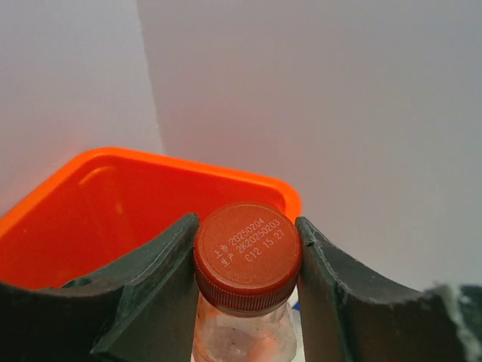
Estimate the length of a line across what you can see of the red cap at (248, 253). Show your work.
Physical span ≈ 4.0 cm
Edges: (248, 202), (248, 315)
Span in the image = 315 − 202 = 113 px
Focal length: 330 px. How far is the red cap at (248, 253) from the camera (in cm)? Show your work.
Distance = focal length × physical span / span in the image = 330 × 4.0 / 113 = 11.7 cm
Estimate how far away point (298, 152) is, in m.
0.557
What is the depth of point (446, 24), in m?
0.370
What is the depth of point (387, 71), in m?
0.425
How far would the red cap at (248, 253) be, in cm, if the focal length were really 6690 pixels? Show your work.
Distance = focal length × physical span / span in the image = 6690 × 4.0 / 113 = 236.8 cm
